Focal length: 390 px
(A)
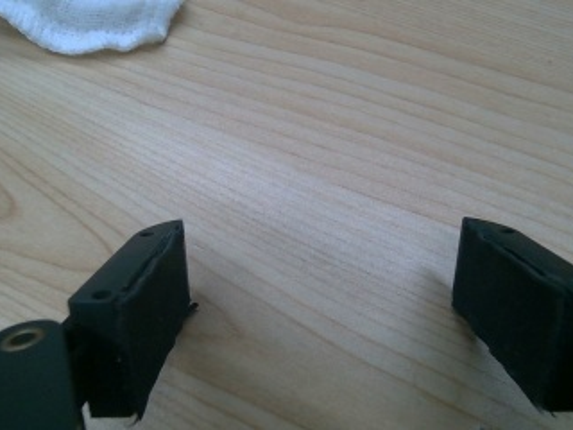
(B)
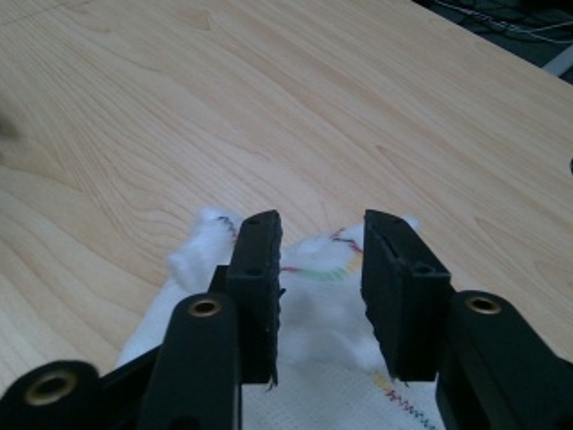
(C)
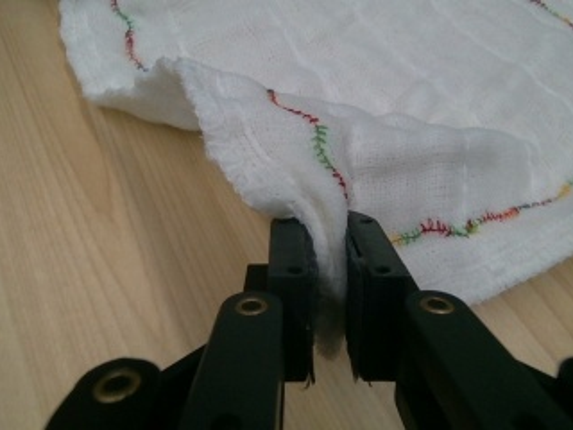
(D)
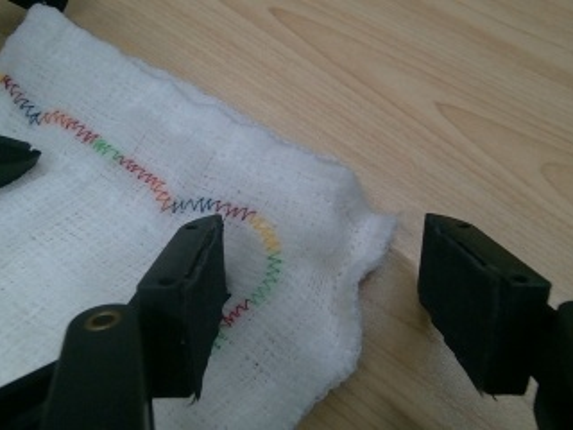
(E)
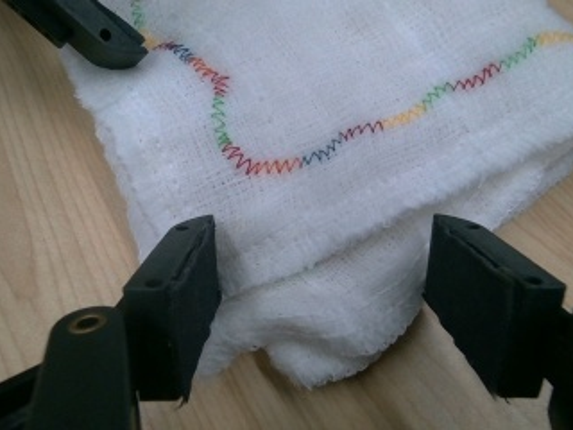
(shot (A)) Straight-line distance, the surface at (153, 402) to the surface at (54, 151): 8.9 cm.
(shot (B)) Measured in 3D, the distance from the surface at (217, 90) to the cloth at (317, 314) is 18.0 cm.
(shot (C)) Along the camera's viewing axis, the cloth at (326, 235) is 9.8 cm out.
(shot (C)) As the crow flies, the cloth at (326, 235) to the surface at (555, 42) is 20.7 cm.
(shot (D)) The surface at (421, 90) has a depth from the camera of 13.8 cm.
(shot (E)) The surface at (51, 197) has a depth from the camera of 12.3 cm.
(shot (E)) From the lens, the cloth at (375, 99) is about 11.0 cm away.
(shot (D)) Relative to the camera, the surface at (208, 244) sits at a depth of 8.1 cm.
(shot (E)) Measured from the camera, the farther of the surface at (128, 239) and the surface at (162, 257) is the surface at (128, 239).
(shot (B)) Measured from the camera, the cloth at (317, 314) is 17.1 cm away.
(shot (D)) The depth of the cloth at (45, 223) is 9.5 cm.
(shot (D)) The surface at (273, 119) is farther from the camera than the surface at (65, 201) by 3.6 cm.
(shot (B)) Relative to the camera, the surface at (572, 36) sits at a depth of 158.2 cm.
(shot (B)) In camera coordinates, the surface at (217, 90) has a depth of 27.6 cm.
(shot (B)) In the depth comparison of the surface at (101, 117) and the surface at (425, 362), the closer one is the surface at (425, 362).
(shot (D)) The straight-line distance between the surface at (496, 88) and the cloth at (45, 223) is 14.8 cm.
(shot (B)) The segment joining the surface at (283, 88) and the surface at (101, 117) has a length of 12.5 cm.
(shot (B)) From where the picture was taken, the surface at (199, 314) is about 7.0 cm away.
